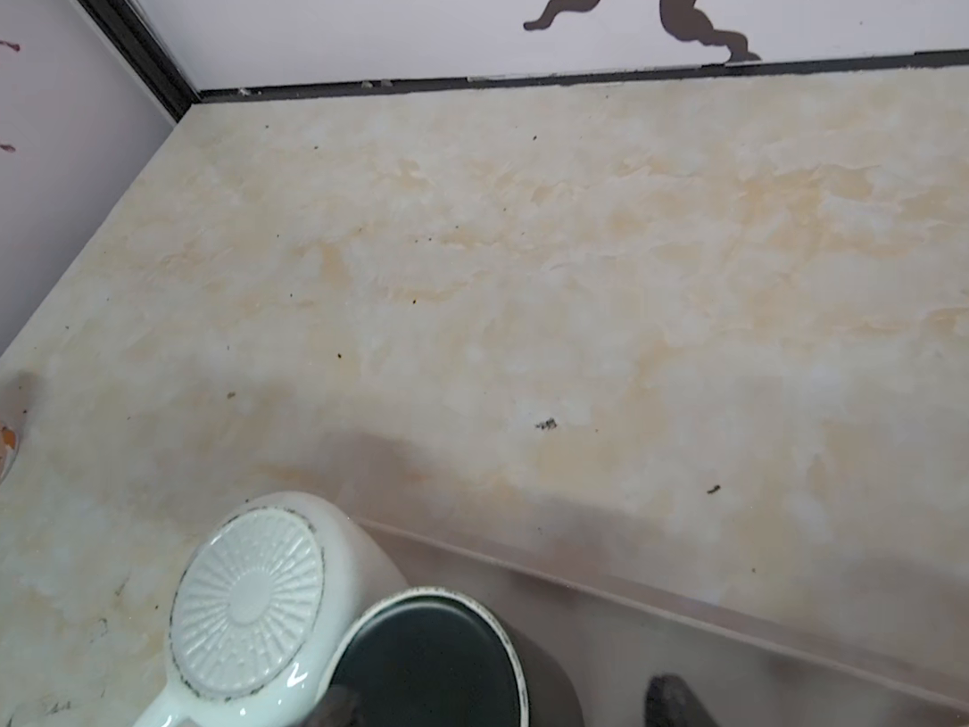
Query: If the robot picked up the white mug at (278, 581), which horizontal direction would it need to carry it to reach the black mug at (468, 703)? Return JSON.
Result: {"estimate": "right"}
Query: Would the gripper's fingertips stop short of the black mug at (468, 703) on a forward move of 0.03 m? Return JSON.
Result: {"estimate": true}
